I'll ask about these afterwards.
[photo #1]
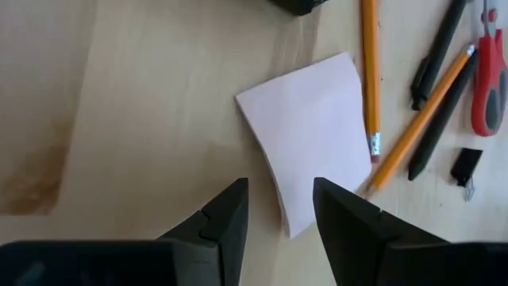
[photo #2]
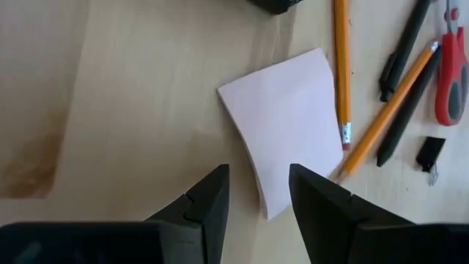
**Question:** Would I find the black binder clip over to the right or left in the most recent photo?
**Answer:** right

